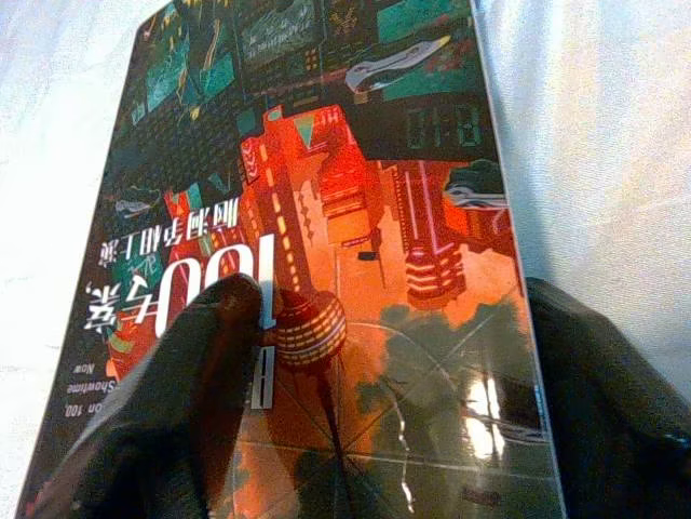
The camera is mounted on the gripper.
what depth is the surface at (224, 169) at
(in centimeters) approx. 13.0 cm
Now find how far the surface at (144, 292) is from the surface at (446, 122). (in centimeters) approx. 9.9 cm
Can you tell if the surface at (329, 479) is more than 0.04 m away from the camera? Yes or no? yes
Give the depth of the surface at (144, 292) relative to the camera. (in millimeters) approx. 132 mm
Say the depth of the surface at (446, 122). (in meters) approx. 0.094 m
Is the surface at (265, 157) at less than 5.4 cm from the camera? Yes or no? no
